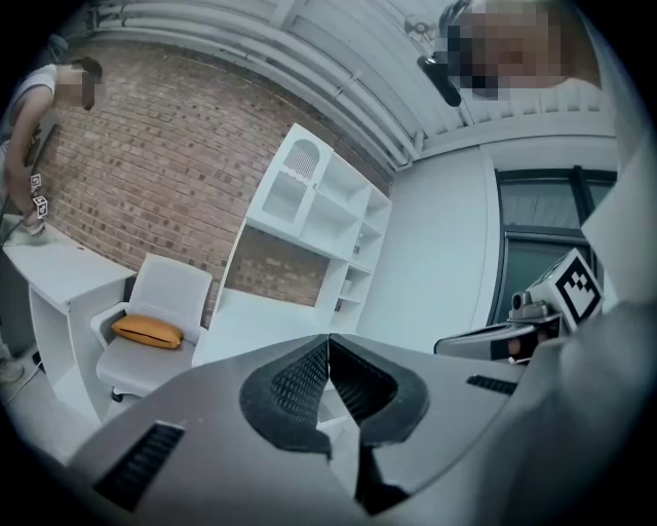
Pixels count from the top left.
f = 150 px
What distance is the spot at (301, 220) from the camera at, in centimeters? The camera is 84.1 cm from the spot at (301, 220).
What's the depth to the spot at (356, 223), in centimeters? Estimated at 112.8 cm.
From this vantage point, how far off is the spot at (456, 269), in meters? 1.023 m, roughly.
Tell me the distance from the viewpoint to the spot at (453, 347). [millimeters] Looks like 122 mm.
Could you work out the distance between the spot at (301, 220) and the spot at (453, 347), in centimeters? Estimated: 83.2 cm.
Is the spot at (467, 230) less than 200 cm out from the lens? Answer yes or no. Yes
